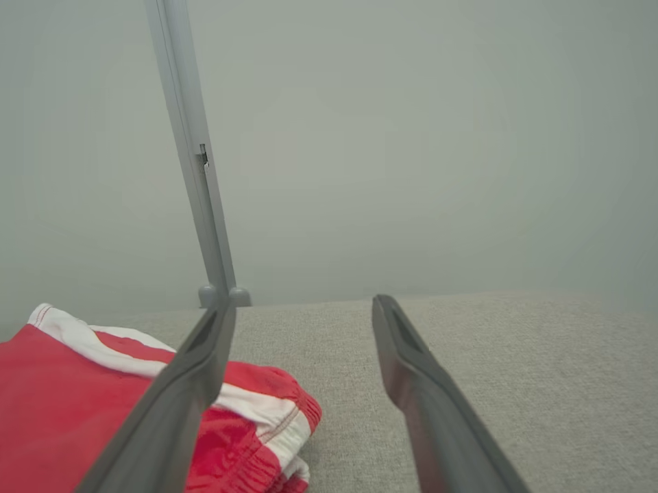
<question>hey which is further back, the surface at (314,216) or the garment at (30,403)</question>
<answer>The surface at (314,216)</answer>
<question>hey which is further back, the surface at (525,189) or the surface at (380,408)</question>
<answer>The surface at (525,189)</answer>
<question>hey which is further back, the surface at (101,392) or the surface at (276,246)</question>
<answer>The surface at (276,246)</answer>
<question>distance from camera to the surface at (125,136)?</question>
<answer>54.6 cm</answer>
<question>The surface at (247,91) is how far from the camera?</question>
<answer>52.0 cm</answer>
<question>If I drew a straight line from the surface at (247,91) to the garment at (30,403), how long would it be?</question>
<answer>47.8 cm</answer>
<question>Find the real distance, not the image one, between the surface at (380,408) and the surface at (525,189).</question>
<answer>52.7 cm</answer>
